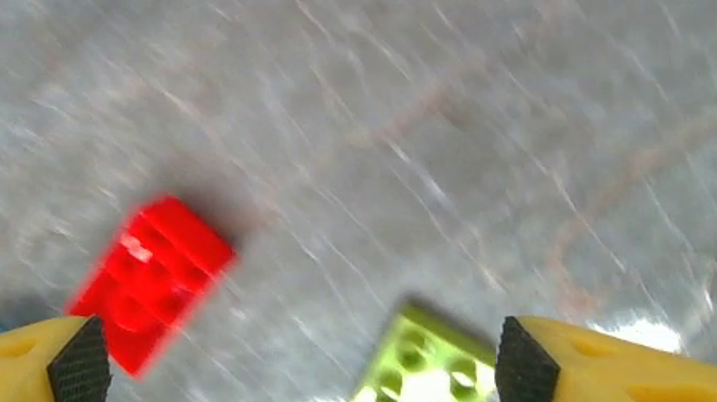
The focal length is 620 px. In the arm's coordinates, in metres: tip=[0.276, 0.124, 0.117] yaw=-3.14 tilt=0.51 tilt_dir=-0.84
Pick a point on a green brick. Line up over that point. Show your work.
Green brick: pixel (428, 382)
Where the gripper would land: (414, 202)
Offset right in the picture ≈ 0.007 m
Offset up in the picture ≈ -0.050 m
Picture right, in the arm's axes = (cos(yaw), sin(yaw)) = (cos(-3.14), sin(-3.14)) = (-1.000, -0.002)
Picture up, in the arm's axes = (-sin(yaw), cos(yaw)) = (0.002, -1.000)
Move = offset right * picture right + offset up * picture up = 0.007 * (-1.000, -0.002) + (-0.050) * (0.002, -1.000) = (-0.007, 0.050) m
New position = tip + move = (0.276, 0.124) + (-0.007, 0.050) = (0.269, 0.174) m
Length of the move = sqrt((-0.007)^2 + 0.050^2) = 0.050 m
Lined up already (within 0.02 m)? 0.050 >= 0.02, so no
